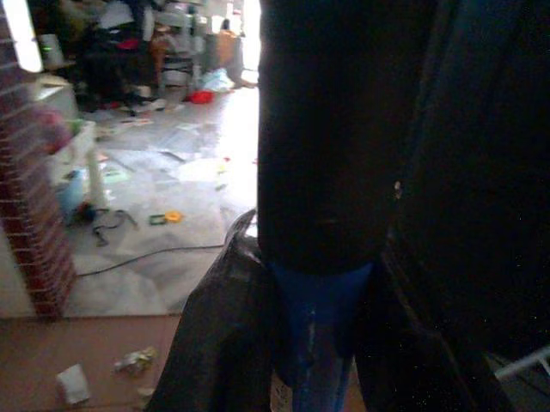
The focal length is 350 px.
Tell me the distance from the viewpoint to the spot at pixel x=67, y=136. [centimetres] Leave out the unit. 116.1
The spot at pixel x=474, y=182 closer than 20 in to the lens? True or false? false
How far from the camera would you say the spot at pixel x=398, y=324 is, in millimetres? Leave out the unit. 58
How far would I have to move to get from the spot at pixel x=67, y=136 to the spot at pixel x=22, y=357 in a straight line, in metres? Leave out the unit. 0.671
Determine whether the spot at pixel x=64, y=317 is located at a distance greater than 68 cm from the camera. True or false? true
